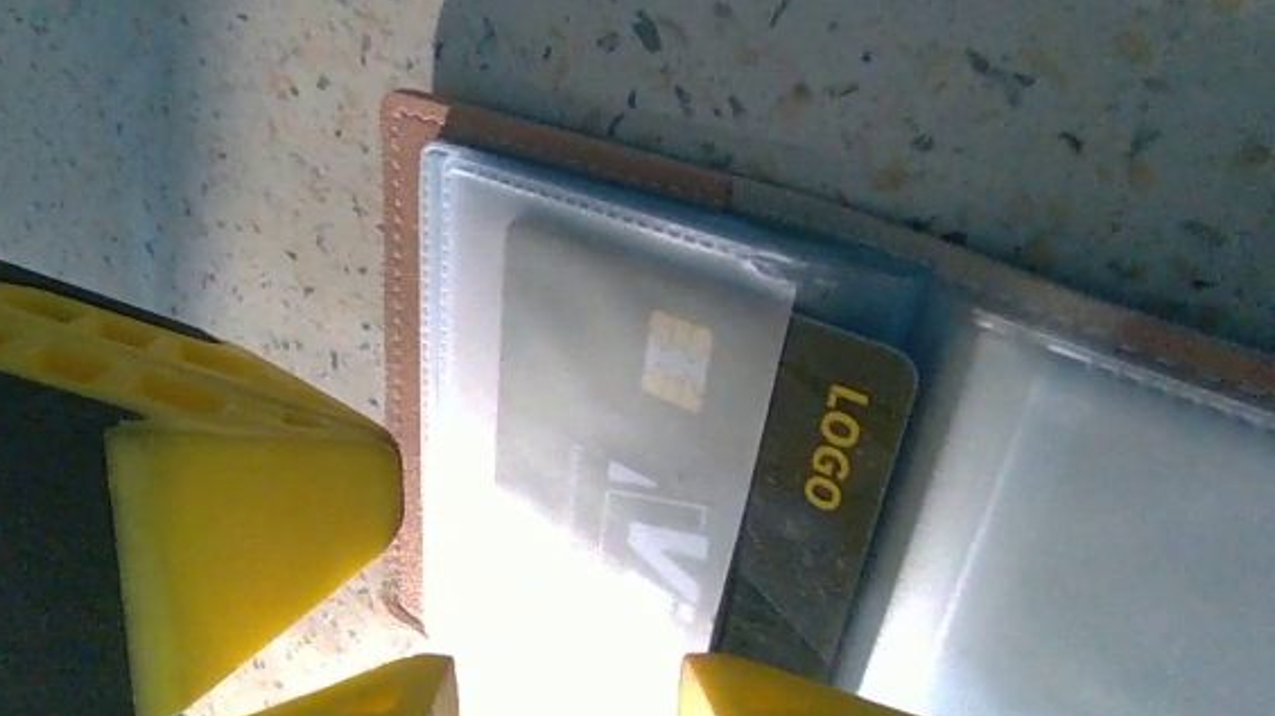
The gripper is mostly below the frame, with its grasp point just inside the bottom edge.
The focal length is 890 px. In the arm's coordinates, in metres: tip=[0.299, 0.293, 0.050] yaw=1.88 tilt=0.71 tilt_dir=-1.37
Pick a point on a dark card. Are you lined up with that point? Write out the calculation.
Dark card: pixel (824, 498)
Where the gripper would land, going straight down: (704, 583)
Error right in the picture ≈ 0.014 m
Error up in the picture ≈ 0.018 m
Picture right, in the arm's axes = (cos(yaw), sin(yaw)) = (cos(1.88), sin(1.88)) = (-0.304, 0.953)
Picture up, in the arm's axes = (-sin(yaw), cos(yaw)) = (-0.953, -0.304)
Move = error right × picture right + error up × picture up = 0.014 × (-0.304, 0.953) + 0.018 × (-0.953, -0.304) = (-0.021, 0.008) m
Goal = tip + move = (0.299, 0.293) + (-0.021, 0.008) = (0.278, 0.301) m
Distance to move = √((-0.021)² + 0.008²) = 0.022 m
Lined up (within 0.02 m)? 0.022 ≥ 0.02, so no
